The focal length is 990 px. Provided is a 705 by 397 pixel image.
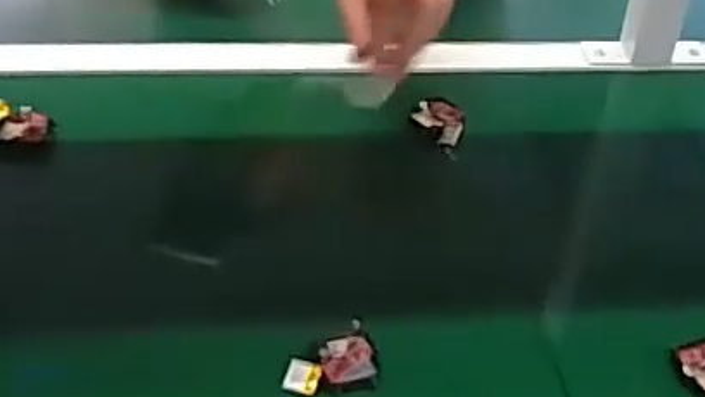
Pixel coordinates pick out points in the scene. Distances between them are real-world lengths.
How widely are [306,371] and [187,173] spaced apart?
752 mm

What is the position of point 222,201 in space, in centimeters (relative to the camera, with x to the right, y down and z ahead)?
(-17.5, 0.3, 135.0)

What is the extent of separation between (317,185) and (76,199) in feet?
1.858

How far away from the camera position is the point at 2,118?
0.781 meters

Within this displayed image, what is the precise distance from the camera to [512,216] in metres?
1.325

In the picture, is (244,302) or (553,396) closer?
(553,396)

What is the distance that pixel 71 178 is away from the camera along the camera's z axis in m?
0.821

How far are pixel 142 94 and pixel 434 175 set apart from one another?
401mm

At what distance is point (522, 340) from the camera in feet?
2.068

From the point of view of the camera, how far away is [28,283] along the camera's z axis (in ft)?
2.672

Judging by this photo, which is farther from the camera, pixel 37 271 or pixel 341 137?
pixel 341 137

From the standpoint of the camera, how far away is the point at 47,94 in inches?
47.80

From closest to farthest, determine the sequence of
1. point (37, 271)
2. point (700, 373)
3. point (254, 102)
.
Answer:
point (700, 373), point (37, 271), point (254, 102)

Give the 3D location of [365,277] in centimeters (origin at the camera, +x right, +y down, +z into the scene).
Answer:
(1.9, 11.0, 140.5)

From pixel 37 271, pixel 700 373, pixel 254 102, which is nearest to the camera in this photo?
pixel 700 373

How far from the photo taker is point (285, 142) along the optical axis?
52.64 inches

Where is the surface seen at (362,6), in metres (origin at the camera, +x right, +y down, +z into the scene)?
(0.008, -0.153, 0.782)

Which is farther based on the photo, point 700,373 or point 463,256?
point 463,256

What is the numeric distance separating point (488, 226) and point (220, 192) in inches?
14.30

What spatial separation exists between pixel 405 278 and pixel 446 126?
24.47 inches

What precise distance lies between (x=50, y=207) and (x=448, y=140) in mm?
325

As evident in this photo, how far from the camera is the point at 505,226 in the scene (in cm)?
132.8

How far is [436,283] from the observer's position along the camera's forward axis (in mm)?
1383
